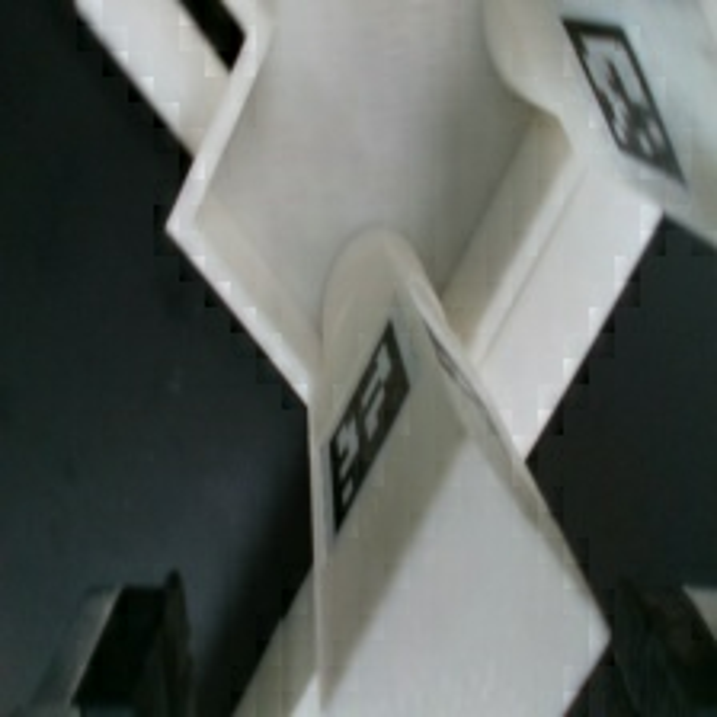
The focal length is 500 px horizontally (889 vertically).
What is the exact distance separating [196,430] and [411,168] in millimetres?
78

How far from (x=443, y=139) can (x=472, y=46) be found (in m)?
0.02

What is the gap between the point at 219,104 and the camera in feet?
0.40

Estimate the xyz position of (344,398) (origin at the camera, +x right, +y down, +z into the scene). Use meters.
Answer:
(-0.004, 0.006, 0.107)

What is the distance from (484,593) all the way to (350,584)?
20mm

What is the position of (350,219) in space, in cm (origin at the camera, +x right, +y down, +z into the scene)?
(-0.4, -2.1, 14.4)

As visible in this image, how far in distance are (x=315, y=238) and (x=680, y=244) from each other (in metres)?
0.12

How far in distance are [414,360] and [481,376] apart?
0.05 metres

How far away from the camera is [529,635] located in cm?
7.1

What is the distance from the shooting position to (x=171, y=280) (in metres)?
0.14

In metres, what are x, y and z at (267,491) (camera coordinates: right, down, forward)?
(-0.031, 0.025, 0.161)

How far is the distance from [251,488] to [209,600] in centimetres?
2.7

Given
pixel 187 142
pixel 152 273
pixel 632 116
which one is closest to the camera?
pixel 632 116

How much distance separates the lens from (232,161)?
0.450 ft

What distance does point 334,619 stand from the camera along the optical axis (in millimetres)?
76

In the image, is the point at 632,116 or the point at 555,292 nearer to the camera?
the point at 632,116

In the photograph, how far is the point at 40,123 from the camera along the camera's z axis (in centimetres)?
13.2

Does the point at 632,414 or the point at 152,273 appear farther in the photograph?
the point at 632,414

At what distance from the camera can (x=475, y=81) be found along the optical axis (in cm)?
14.1

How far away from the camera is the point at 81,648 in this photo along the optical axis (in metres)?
0.07

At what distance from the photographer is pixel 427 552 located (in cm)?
6.6

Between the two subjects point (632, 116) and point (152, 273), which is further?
point (152, 273)

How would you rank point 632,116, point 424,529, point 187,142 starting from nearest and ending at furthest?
1. point 424,529
2. point 632,116
3. point 187,142
